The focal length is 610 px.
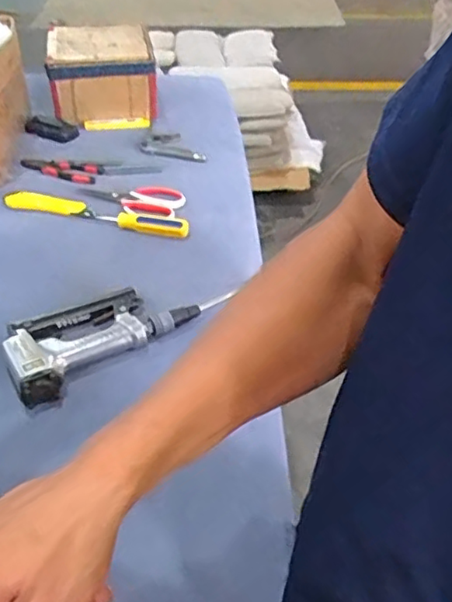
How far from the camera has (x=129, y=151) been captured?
117.8cm

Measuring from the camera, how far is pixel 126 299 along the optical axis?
83.0cm

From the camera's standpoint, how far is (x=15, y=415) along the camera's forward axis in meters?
0.71

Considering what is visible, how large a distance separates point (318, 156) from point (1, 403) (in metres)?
2.08

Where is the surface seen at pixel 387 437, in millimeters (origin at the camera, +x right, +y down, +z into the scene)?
(83, 71, 316)

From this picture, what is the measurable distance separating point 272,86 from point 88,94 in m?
1.38

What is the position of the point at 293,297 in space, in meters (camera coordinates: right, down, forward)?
(0.040, -0.002, 0.364)

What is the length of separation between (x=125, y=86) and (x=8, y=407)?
0.75 m

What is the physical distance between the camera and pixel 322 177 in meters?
2.55

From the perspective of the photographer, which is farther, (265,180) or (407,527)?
(265,180)

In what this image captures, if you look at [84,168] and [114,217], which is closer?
[114,217]

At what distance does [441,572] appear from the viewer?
282 millimetres

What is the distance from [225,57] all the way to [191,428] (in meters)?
2.63

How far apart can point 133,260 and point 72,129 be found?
411 millimetres

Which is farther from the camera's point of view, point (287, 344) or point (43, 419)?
point (43, 419)

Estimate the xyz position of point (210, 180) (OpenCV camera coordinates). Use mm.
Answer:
(-31, -223, 1133)

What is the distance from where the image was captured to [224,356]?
352 mm

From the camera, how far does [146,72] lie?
1.21 meters

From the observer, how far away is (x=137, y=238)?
98.7 cm

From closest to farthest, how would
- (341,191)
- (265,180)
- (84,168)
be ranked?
(84,168) → (265,180) → (341,191)

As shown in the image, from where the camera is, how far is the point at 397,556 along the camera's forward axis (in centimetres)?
31.3

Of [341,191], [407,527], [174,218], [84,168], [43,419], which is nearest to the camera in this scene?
[407,527]

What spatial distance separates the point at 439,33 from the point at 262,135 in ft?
2.66
